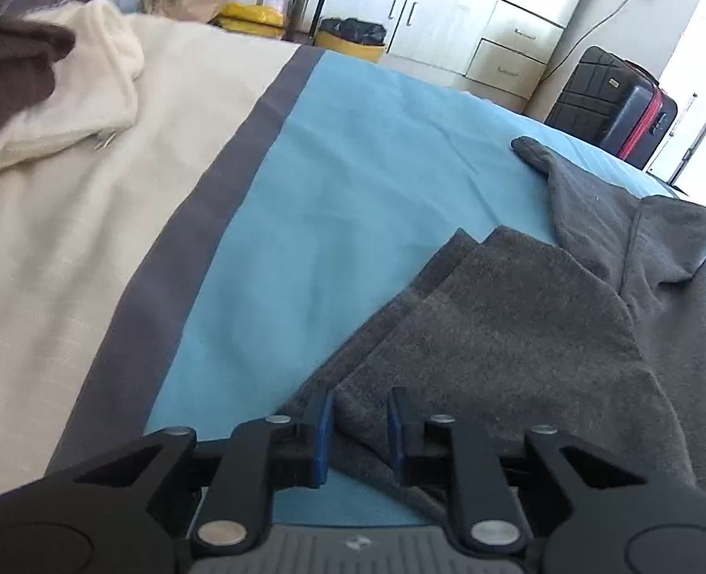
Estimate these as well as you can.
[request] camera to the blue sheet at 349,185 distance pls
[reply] 27.9 cm.
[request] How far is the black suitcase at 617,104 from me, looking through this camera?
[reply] 106.7 cm.
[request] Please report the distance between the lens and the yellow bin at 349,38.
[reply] 127.2 cm.
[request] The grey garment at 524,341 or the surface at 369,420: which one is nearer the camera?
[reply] The surface at 369,420.
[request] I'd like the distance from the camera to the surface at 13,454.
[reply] 10.9 cm.
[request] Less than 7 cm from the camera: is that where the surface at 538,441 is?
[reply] No.
